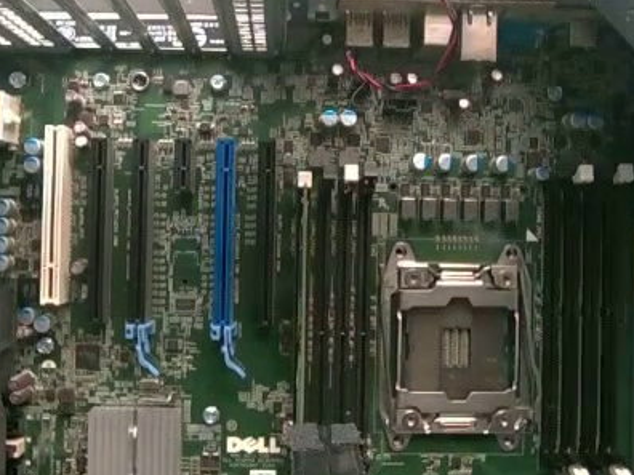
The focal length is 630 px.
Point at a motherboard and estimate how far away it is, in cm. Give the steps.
Location: (252, 250)
Opposite edges: (18, 292), (622, 283)
Size in pixels = √((622 − 18)² + (292 − 283)²) = 604 px
Physical size ≈ 30.2 cm
Depth = focal length × physical size / size in pixels = 630 × 30.2 / 604 = 31.5 cm
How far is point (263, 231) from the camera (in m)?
0.31
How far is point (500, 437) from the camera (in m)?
0.31
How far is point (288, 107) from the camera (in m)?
0.32
